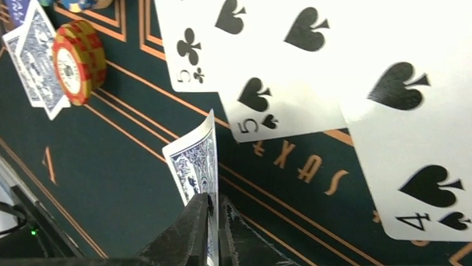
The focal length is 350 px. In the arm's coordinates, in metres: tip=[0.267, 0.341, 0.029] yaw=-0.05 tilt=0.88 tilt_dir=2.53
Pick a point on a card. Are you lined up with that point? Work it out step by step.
Card: pixel (444, 102)
Spot straight below the gripper: (237, 206)
Offset right in the picture ~ 0.071 m
Offset up in the picture ~ 0.061 m
Picture right, in the arm's axes = (cos(yaw), sin(yaw)) = (cos(-0.05), sin(-0.05)) = (0.999, -0.050)
Picture up, in the arm's axes = (-sin(yaw), cos(yaw)) = (0.050, 0.999)
Move = offset right * picture right + offset up * picture up = 0.071 * (0.999, -0.050) + 0.061 * (0.050, 0.999) = (0.074, 0.057) m
Target = tip + move = (0.267, 0.341) + (0.074, 0.057) = (0.341, 0.398) m
Distance to move = sqrt(0.074**2 + 0.057**2) = 0.093 m
Lined up (within 0.02 m)? 0.093 >= 0.02, so no
